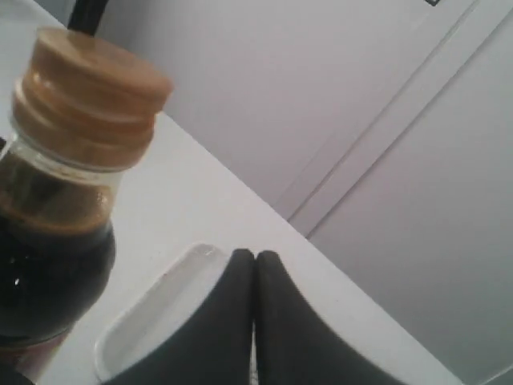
Operator: To line the hand up with the bottle @ <88, 99>, how far left or right, and how far up or down?
Robot: 0.045 meters to the left / 0.053 meters up
Operator: How much more forward travel do the fingers need to be level with the bottle @ <88, 99>?
Robot: 0.008 meters
